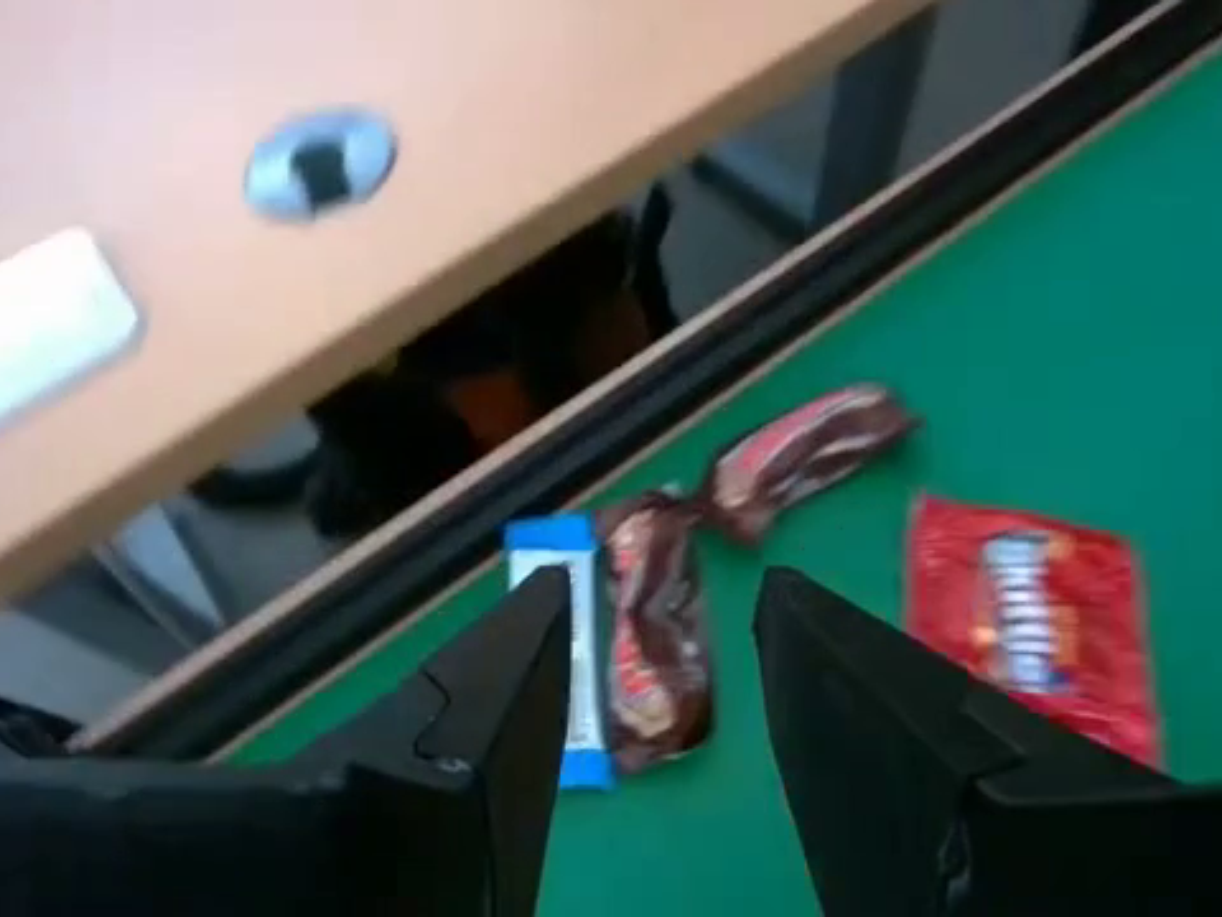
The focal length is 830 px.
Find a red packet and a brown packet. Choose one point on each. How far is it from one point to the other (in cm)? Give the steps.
Red packet: pixel (1022, 582), depth ≈ 27.3 cm
Brown packet: pixel (818, 444), depth ≈ 29.0 cm
Difference in the image plane ≈ 7.8 cm
Depth difference = 29.0 - 27.3 = 1.7 cm
Straight-line distance = √(difference in the image plane² + depth difference²) = √(7.8² + 1.7²) = 8.0 cm
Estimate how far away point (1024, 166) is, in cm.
36.8
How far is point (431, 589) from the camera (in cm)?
30.2
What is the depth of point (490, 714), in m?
0.067
